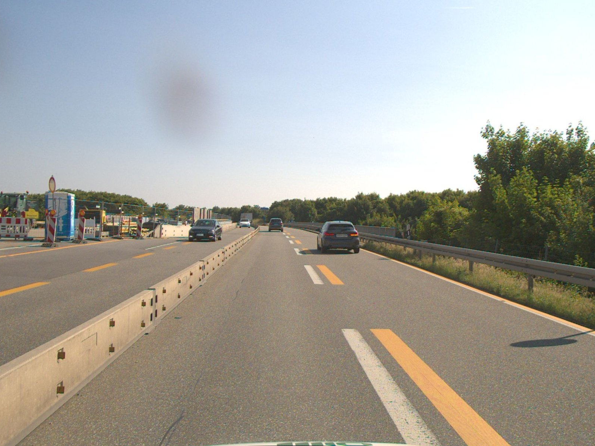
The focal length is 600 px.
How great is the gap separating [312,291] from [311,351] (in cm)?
583

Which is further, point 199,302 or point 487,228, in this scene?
point 487,228

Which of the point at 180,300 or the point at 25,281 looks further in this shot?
the point at 25,281

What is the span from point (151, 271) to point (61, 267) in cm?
267

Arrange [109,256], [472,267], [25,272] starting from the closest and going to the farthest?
1. [25,272]
2. [472,267]
3. [109,256]

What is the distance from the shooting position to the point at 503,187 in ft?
80.9

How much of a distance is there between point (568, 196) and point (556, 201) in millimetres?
1118

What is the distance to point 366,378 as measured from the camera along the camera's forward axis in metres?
5.97

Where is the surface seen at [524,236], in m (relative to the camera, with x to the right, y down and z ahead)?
(8.47, 0.49, 22.54)

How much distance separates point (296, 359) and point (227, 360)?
767mm

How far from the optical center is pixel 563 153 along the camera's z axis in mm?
26445

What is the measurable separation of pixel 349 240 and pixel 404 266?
23.7 ft

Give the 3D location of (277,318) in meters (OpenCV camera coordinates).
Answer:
(-0.31, 1.44, 9.50)

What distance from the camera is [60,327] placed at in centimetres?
854

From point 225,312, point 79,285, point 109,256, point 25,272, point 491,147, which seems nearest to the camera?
point 225,312

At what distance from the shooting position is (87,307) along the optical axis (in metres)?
10.4

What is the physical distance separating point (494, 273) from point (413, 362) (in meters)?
10.2

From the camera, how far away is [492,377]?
20.1 feet

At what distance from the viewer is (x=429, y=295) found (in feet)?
41.7

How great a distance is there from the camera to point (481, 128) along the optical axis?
96.1 feet

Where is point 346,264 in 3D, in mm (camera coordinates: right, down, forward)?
(1694, 1377, 20886)

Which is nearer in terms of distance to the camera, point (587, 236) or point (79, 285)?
point (79, 285)

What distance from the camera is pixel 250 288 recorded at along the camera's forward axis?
13.6 metres
